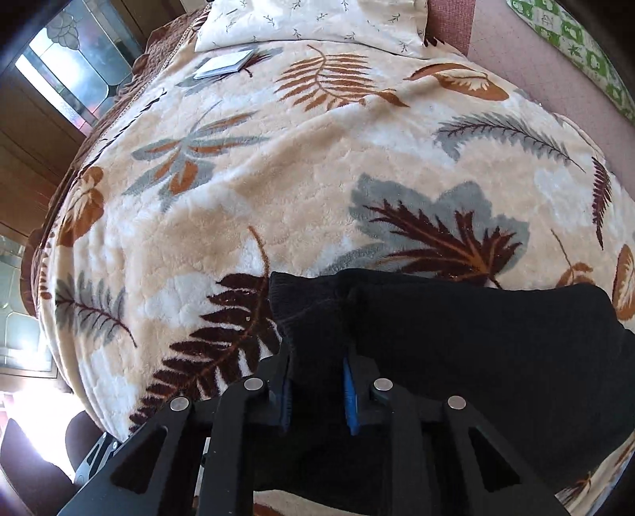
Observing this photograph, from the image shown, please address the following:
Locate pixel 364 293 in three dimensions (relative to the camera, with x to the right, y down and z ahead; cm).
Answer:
(2.7, 1.0, 13.0)

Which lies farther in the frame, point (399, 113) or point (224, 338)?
point (399, 113)

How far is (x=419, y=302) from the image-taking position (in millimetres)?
125

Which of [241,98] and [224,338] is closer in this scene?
[224,338]

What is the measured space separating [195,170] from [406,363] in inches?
8.82

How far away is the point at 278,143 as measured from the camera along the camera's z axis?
0.17m

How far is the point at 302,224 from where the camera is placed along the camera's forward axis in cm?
16.7

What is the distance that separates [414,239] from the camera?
0.16m

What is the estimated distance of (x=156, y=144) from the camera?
0.21 metres

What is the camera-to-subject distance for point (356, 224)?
16.3 centimetres

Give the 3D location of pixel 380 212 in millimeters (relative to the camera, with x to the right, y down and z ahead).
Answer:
(47, -43, 164)

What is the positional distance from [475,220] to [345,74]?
217mm

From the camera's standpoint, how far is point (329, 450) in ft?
0.34

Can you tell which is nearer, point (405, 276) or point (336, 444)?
point (336, 444)

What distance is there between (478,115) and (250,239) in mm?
274

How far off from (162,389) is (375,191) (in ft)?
0.71

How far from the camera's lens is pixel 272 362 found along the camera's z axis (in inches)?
3.77

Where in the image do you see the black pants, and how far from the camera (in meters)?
(476,349), 0.117 meters

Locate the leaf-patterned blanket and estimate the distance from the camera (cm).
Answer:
[278, 179], 17.4 cm

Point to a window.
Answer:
[60, 72]
